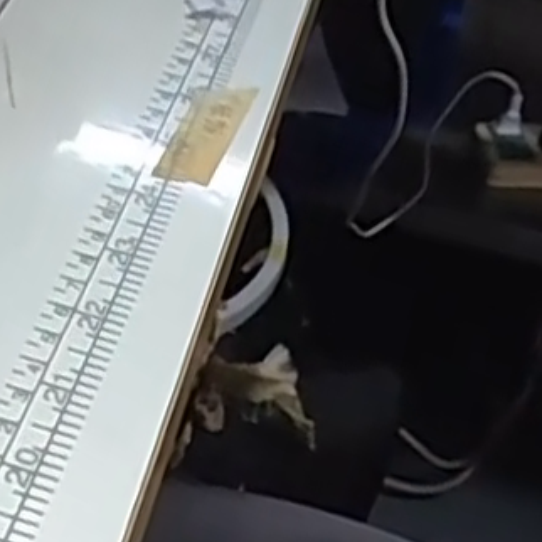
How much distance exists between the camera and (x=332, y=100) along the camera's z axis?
0.885m

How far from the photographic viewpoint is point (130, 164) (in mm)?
339

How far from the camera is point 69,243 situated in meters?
0.314

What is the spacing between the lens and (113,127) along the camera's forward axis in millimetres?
353

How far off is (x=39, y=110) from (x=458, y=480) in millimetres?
893

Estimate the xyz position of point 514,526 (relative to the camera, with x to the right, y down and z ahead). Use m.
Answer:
(0.246, 0.259, 1.157)

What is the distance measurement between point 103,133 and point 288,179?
614mm

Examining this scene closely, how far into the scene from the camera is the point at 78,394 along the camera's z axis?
28.0cm

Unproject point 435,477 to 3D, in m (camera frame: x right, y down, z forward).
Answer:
(0.167, 0.210, 1.150)

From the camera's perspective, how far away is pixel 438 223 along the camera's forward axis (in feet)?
3.437

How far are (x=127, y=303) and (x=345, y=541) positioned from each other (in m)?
0.222

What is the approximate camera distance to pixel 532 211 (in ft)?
3.521

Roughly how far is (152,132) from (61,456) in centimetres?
12.5

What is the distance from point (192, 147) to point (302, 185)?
2.030 feet

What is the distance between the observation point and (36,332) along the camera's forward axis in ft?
0.954

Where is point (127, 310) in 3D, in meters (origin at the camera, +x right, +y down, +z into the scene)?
(-0.040, 0.011, 0.301)

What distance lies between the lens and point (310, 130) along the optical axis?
2.956 feet

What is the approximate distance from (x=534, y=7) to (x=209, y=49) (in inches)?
36.15
